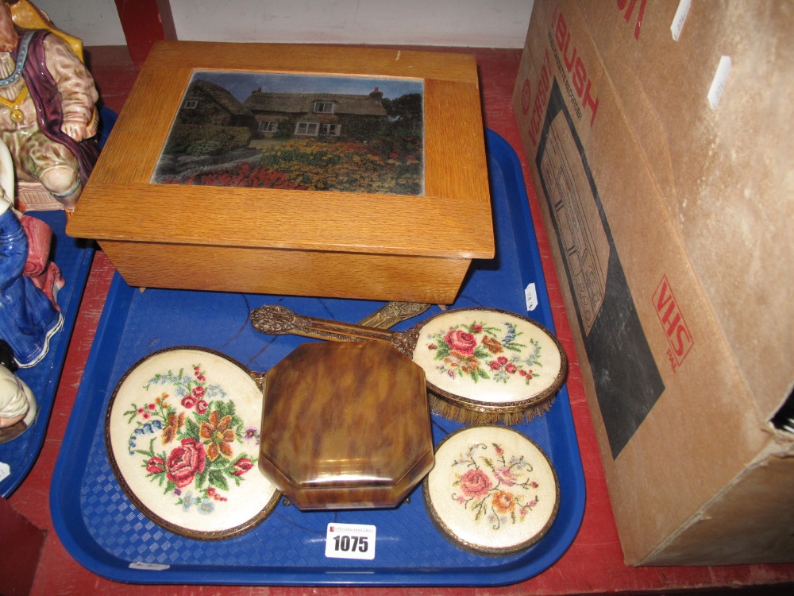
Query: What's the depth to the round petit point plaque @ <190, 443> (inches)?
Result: 19.5
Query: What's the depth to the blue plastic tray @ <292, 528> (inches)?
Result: 19.9
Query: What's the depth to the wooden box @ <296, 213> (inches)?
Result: 20.3
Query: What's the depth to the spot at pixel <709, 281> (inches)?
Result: 15.7
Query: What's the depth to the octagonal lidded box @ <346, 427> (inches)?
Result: 17.6
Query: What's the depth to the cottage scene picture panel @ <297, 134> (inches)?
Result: 22.6
